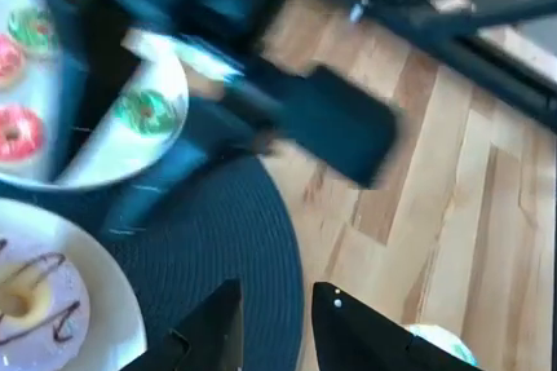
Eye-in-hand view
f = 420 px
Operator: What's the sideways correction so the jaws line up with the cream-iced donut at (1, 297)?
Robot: 5.4 in left
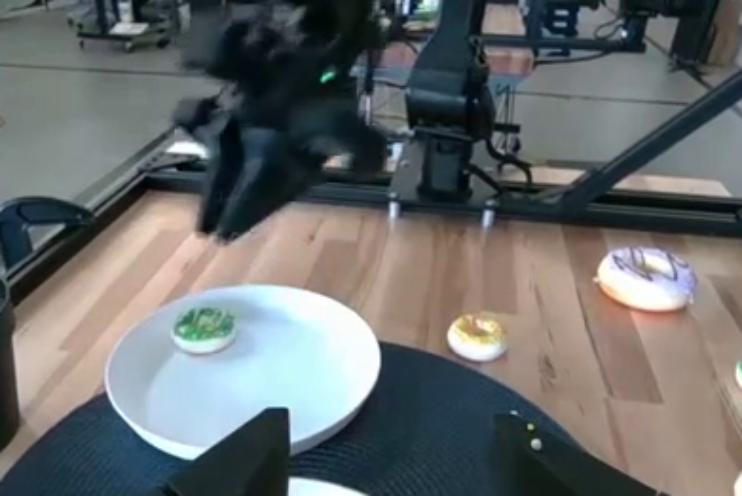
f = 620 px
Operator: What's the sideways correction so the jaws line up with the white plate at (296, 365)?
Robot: 1.9 in left
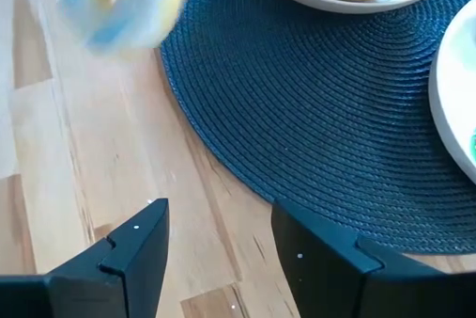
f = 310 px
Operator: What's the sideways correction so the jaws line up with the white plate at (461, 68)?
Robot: 7.3 in right
